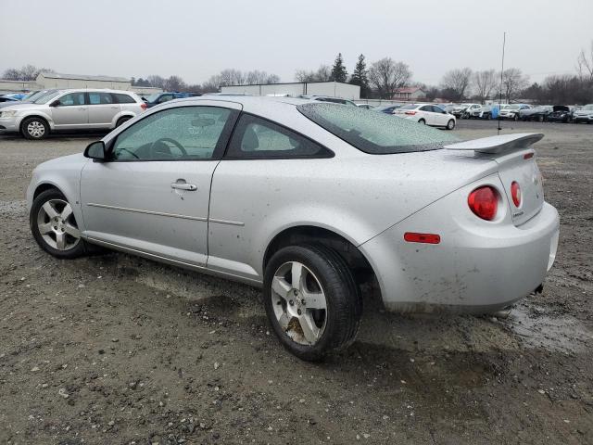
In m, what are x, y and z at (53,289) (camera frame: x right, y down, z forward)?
(-1.88, 0.52, 3.76)

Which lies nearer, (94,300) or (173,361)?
(173,361)

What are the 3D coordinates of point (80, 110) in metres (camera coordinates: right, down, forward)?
(-6.77, -3.49, 15.27)

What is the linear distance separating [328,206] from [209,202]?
34.5 inches

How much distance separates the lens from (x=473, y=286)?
7.86 ft

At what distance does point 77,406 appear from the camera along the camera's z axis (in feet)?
7.90

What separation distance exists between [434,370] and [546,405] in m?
0.58

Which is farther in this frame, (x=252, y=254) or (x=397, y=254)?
(x=252, y=254)

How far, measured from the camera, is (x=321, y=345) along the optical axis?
2684mm

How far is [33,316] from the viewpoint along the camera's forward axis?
332cm

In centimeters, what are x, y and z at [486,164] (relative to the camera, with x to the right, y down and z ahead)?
(97, -30, 249)

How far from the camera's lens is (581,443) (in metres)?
2.19

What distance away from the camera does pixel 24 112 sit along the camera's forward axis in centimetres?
1481

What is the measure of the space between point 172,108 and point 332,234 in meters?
1.71

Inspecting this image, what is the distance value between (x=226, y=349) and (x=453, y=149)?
1.76m

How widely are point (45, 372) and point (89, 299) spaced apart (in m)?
0.97

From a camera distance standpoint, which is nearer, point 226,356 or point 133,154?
point 226,356

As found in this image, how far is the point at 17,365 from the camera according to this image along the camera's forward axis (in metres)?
2.74

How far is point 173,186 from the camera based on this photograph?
330 cm

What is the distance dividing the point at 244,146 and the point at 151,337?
53.0 inches

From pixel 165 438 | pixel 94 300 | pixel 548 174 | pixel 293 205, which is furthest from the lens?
pixel 548 174

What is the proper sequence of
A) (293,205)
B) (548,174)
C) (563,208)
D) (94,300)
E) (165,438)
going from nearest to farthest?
(165,438) < (293,205) < (94,300) < (563,208) < (548,174)

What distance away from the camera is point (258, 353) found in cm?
293
